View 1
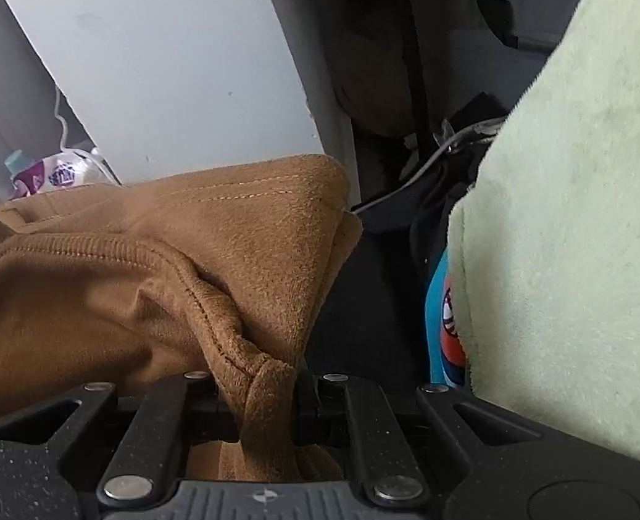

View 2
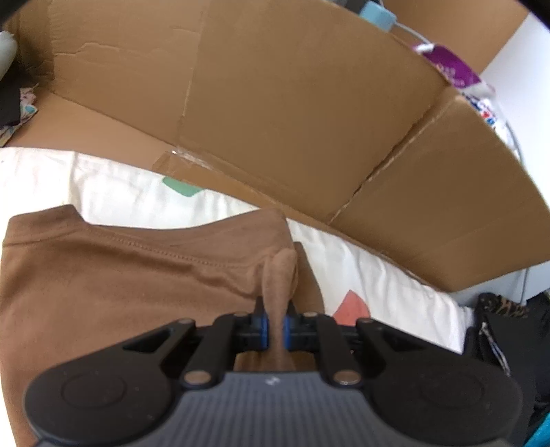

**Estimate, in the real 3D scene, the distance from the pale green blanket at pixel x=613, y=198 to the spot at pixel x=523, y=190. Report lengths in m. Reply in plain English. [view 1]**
Around 0.049 m.

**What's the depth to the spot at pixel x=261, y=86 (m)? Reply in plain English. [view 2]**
Its depth is about 0.193 m.

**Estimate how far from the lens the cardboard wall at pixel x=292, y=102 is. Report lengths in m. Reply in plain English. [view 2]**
Close to 0.195 m.

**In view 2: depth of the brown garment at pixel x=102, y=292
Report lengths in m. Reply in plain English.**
It's 0.137 m away.

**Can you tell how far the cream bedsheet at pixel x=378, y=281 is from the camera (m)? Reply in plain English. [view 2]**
Maybe 0.240 m.

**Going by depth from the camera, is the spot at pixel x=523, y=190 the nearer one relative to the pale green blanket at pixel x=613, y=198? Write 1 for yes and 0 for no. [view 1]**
0

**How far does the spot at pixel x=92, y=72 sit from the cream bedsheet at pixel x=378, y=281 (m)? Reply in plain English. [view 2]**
0.449 m or so.

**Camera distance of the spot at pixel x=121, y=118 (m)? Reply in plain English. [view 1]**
Roughly 0.426 m.

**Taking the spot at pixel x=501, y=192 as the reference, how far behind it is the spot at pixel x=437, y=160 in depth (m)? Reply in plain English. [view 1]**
0.415 m.

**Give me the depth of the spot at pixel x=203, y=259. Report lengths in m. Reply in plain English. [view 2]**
Around 0.163 m.

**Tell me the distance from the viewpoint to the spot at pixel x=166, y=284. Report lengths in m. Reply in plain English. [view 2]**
Roughly 0.151 m from the viewpoint.

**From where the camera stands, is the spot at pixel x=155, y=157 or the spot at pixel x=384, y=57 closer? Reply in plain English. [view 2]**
The nearer one is the spot at pixel x=384, y=57.

